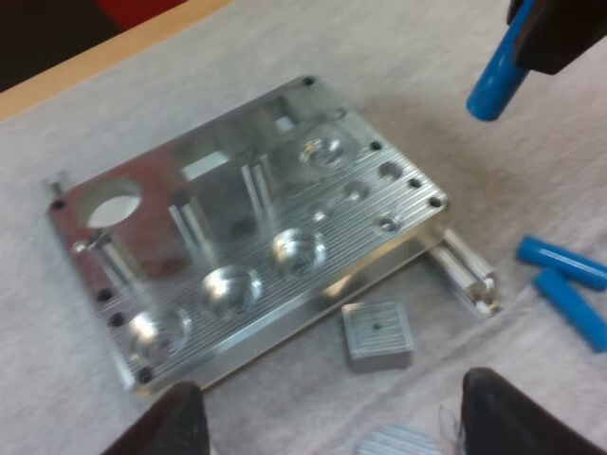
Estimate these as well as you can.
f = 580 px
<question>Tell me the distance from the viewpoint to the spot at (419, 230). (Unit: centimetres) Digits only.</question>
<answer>39.7</answer>
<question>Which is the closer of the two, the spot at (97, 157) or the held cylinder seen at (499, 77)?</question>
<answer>held cylinder seen at (499, 77)</answer>
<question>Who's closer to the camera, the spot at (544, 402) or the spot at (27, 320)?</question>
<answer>spot at (544, 402)</answer>
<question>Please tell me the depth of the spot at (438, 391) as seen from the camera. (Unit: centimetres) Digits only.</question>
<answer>38.3</answer>
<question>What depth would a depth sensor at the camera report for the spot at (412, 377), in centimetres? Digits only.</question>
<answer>39.0</answer>
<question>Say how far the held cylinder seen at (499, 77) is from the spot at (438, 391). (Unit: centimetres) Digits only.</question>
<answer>21.4</answer>
